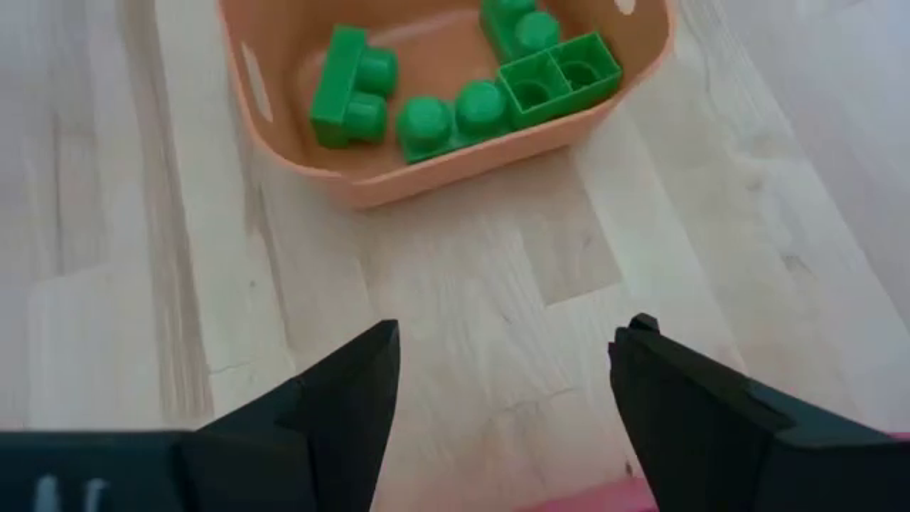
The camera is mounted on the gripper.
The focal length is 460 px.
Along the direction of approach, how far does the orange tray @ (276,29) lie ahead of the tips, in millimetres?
186mm
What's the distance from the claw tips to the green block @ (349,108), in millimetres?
193mm
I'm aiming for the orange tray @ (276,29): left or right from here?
Left
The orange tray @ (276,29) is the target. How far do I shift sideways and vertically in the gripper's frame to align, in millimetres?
Left 111mm, up 85mm
